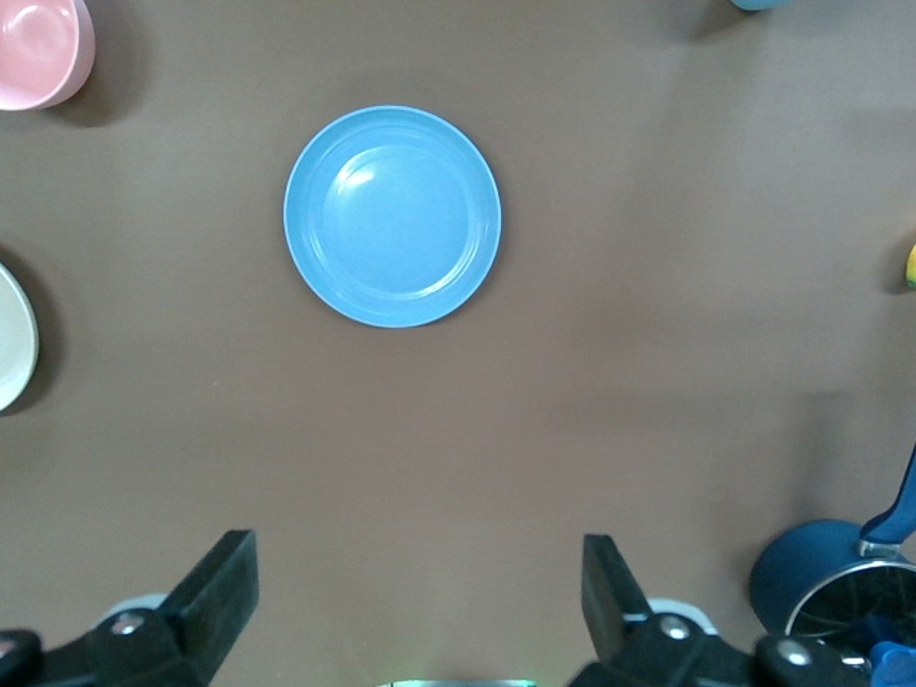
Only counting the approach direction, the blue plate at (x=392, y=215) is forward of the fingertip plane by 37 cm.
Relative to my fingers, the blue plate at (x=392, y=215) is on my left.
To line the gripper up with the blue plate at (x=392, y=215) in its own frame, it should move 5 cm to the left and 14 cm up.
